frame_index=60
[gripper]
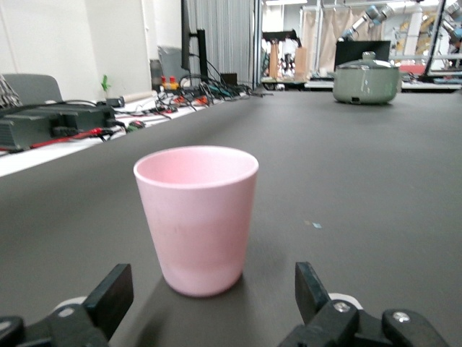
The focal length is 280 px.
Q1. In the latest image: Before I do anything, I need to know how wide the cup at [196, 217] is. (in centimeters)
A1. Approx. 6.5 centimetres.

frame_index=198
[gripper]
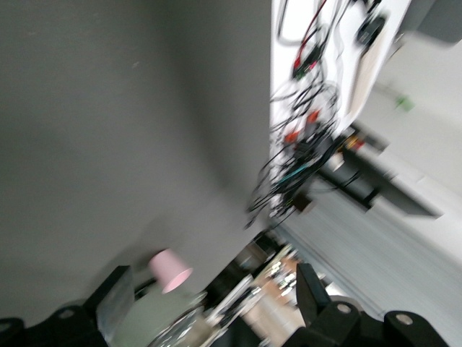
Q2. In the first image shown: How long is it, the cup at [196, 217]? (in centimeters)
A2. Approx. 10.1 centimetres.

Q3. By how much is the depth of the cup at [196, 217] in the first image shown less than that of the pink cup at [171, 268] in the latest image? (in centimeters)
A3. 55.6 centimetres.

